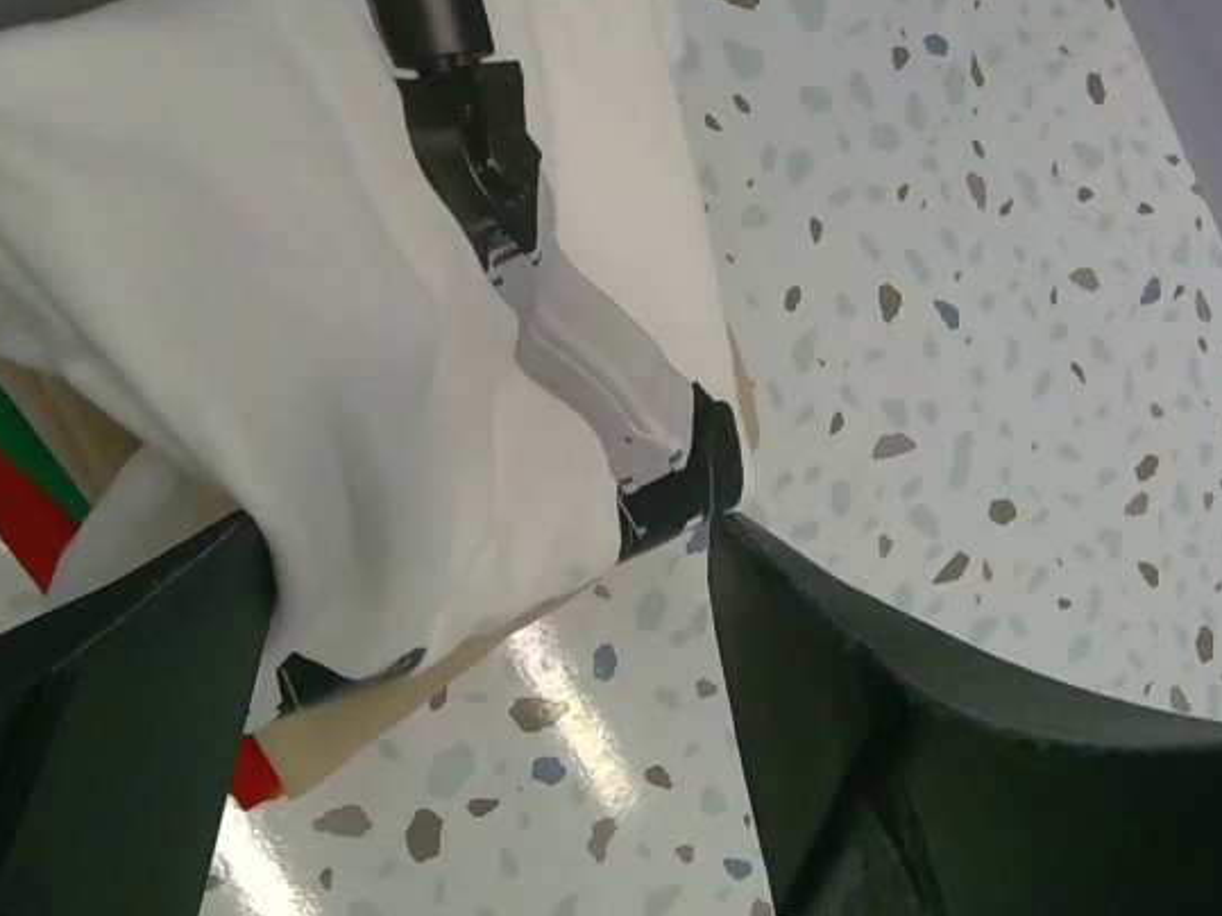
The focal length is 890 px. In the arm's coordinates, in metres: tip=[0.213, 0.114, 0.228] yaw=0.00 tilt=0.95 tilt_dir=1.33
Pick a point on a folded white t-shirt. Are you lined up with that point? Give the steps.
Folded white t-shirt: pixel (230, 286)
Spot straight below the gripper: (467, 522)
Gap right in the image ~ -0.042 m
Gap up in the image ~ 0.040 m
Image right, in the arm's axes = (cos(yaw), sin(yaw)) = (cos(0.00), sin(0.00)) = (1.000, 0.000)
Image up, in the arm's axes = (-sin(yaw), cos(yaw)) = (0.000, 1.000)
Move = gap right * image right + gap up * image up = -0.042 * (1.000, 0.000) + 0.040 * (0.000, 1.000) = (-0.042, 0.040) m
Target = tip + move = (0.213, 0.114) + (-0.042, 0.040) = (0.171, 0.154) m
Length of the move = sqrt((-0.042)**2 + 0.040**2) = 0.058 m
Lined up (within 0.02 m)? 0.058 >= 0.02, so no
